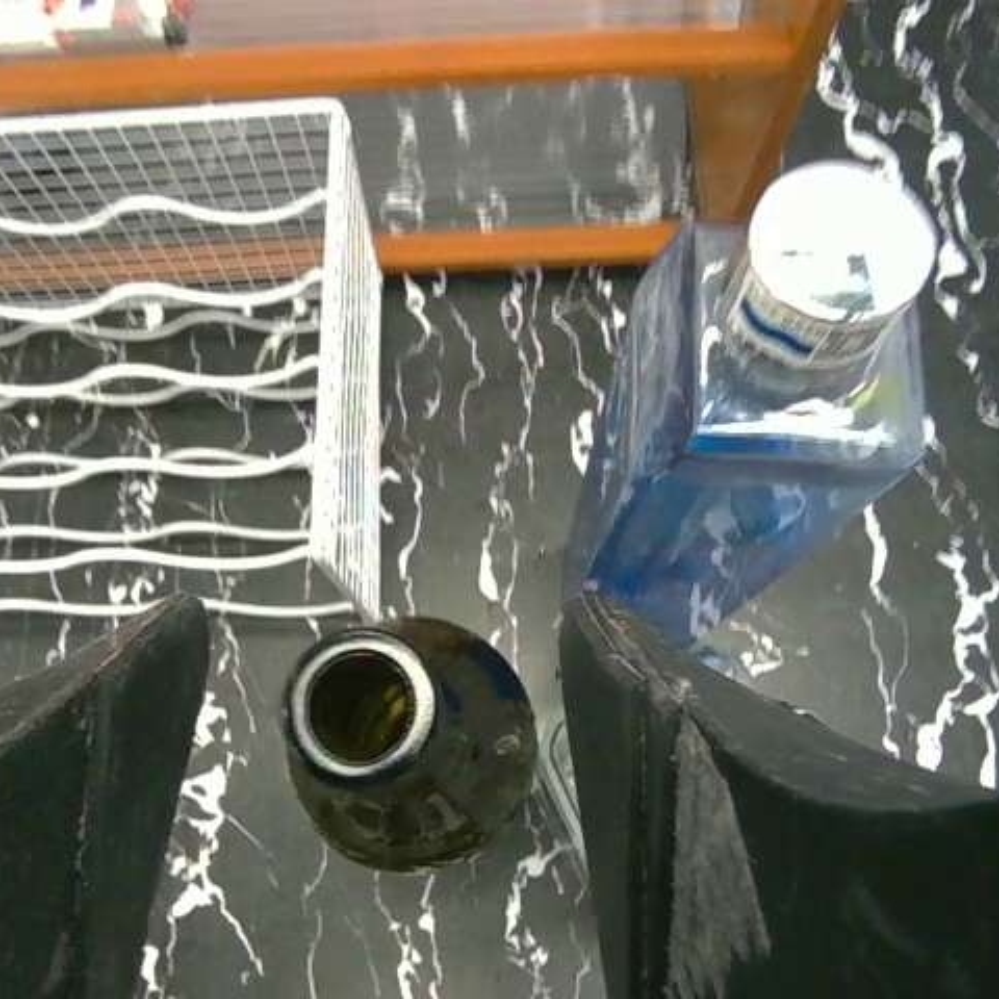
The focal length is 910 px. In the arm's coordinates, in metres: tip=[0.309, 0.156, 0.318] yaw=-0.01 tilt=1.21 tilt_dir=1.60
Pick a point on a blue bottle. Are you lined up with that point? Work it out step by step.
Blue bottle: at (764, 417)
Going straight down, the gripper lands at: (399, 639)
Gap right in the picture: about 0.076 m
Gap up in the picture: about 0.047 m
Picture right, in the arm's axes = (cos(yaw), sin(yaw)) = (cos(-0.01), sin(-0.01)) = (1.000, -0.010)
Picture up, in the arm's axes = (-sin(yaw), cos(yaw)) = (0.010, 1.000)
Move = gap right * picture right + gap up * picture up = 0.076 * (1.000, -0.010) + 0.047 * (0.010, 1.000) = (0.076, 0.046) m
Target = tip + move = (0.309, 0.156) + (0.076, 0.046) = (0.385, 0.202) m
Length of the move = sqrt(0.076^2 + 0.046^2) = 0.089 m
Lined up (within 0.02 m)? 0.089 >= 0.02, so no
